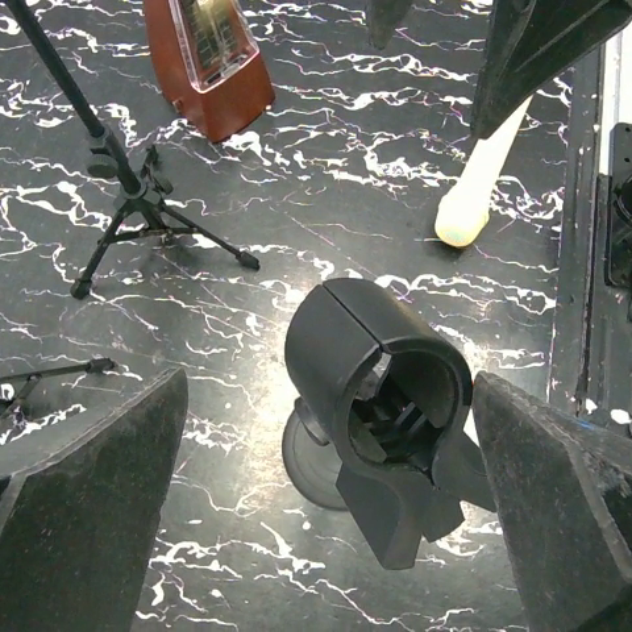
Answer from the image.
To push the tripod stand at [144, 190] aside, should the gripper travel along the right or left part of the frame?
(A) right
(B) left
(B)
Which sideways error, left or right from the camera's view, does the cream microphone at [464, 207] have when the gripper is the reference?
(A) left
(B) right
(B)
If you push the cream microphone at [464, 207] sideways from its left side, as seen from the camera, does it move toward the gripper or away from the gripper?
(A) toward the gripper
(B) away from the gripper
(B)
